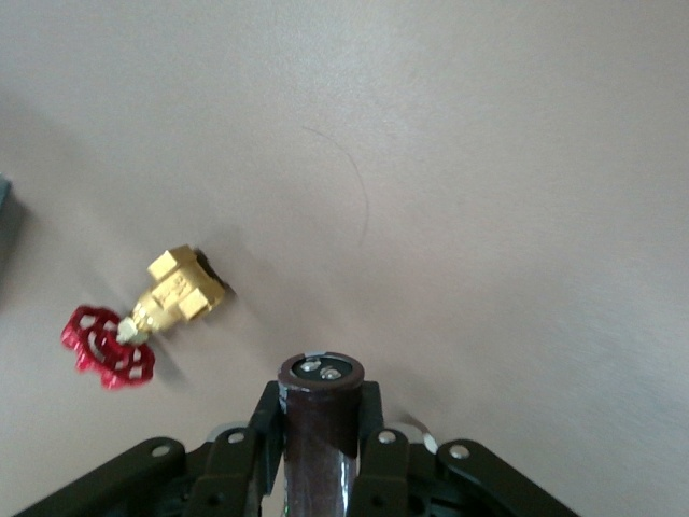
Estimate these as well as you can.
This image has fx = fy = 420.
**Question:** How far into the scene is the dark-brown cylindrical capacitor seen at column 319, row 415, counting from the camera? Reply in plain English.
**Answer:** Its depth is about 13.7 centimetres.

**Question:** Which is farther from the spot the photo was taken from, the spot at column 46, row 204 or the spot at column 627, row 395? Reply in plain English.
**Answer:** The spot at column 46, row 204 lies farther out.

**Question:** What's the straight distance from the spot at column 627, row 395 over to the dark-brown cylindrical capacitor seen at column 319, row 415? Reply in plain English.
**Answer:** Around 14.7 centimetres.

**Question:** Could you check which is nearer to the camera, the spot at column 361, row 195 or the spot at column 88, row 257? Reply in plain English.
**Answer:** The spot at column 361, row 195, it seems.

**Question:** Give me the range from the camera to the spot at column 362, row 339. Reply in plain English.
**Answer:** 21.3 centimetres or so.

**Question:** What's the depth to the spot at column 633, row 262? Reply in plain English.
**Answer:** The depth is 18.1 centimetres.

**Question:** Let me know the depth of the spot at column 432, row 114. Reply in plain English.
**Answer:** I'd estimate 19.1 centimetres.

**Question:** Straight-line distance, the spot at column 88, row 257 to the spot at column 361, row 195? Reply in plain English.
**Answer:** Just about 16.6 centimetres.

